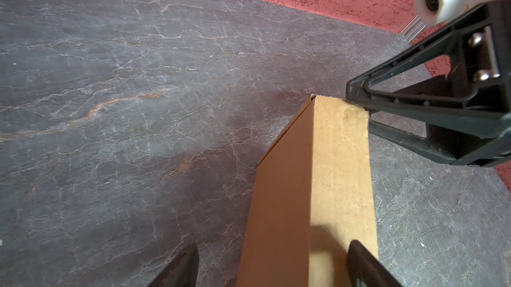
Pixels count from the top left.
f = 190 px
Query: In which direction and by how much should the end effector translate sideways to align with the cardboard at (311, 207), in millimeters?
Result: 22 mm to the right.
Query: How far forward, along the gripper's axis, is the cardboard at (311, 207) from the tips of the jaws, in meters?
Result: 0.017 m.
